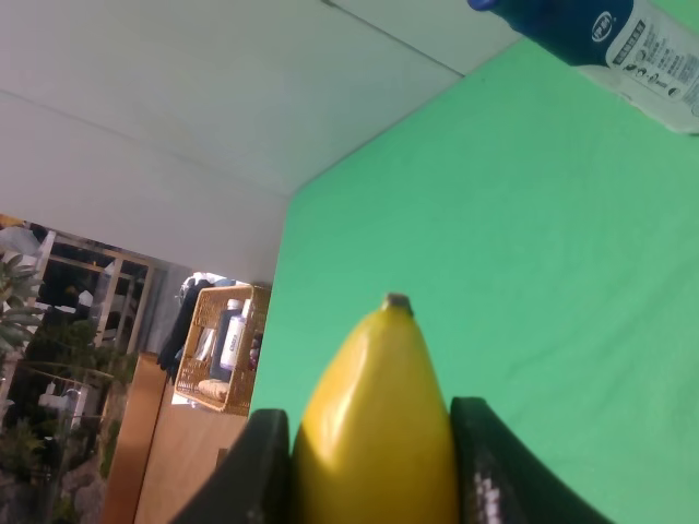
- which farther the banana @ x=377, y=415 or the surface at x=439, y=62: the surface at x=439, y=62
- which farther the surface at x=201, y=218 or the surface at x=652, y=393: the surface at x=201, y=218
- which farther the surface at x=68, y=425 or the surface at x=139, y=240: the surface at x=68, y=425
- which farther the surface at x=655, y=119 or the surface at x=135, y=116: the surface at x=135, y=116
